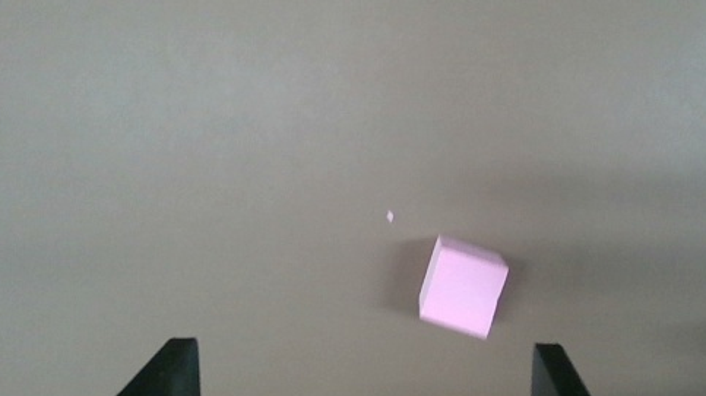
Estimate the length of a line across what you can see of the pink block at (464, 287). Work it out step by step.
Actual size ≈ 6.4 cm
Endpoints: (425, 275), (498, 298)
Size in the image = √((498 − 425)² + (298 − 275)²) = 77 px
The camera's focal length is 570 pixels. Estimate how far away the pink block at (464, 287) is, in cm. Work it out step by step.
Depth = focal length × actual size ÷ size in the image = 570 × 6.4 ÷ 77 = 47.4 cm
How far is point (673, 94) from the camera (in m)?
0.532
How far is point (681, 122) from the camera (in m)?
0.533
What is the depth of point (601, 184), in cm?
53.5
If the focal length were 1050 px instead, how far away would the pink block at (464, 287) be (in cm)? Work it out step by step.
Depth = focal length × actual size ÷ size in the image = 1050 × 6.4 ÷ 77 = 87.3 cm
